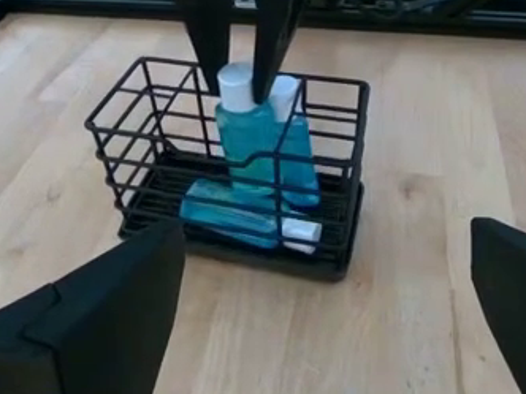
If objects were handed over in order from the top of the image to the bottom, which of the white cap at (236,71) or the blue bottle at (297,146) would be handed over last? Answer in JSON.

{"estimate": "the blue bottle"}

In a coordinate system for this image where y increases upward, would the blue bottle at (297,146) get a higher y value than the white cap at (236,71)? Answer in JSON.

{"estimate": "no"}

